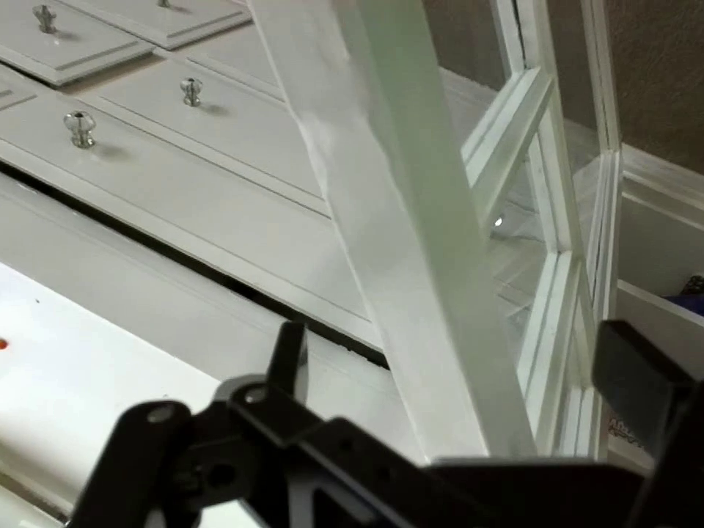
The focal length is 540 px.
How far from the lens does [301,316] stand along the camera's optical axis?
0.506m

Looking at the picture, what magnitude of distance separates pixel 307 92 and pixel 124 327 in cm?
37.3

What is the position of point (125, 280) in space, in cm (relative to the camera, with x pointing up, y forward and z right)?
(-1.5, 48.7, -20.5)

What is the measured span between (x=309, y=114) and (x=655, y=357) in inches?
4.13

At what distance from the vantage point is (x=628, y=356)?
0.140 m

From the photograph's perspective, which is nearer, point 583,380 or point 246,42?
point 583,380

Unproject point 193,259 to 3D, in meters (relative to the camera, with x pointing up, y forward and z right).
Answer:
(0.005, 0.535, -0.157)

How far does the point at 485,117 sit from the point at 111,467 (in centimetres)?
22.9

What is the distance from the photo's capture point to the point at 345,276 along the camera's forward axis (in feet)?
1.816

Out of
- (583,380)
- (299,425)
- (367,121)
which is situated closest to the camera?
(299,425)

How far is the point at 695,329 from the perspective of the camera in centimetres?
75.1

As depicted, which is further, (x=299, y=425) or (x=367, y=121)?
(x=367, y=121)

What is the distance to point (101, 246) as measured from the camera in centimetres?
51.2

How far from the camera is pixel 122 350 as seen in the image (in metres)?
0.461

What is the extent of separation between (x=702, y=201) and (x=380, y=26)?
105.7 cm

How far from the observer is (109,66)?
2.549 feet

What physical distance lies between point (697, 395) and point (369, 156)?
9.1 cm

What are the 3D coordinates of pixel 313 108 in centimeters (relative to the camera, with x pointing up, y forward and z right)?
(3.9, 13.4, -1.0)

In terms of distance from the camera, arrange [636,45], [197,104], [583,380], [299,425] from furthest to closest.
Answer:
[636,45] → [197,104] → [583,380] → [299,425]

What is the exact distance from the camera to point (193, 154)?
25.82 inches

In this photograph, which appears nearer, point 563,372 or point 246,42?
point 563,372

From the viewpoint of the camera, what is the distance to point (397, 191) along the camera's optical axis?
13.7 centimetres

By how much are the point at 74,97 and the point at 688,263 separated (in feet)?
3.490
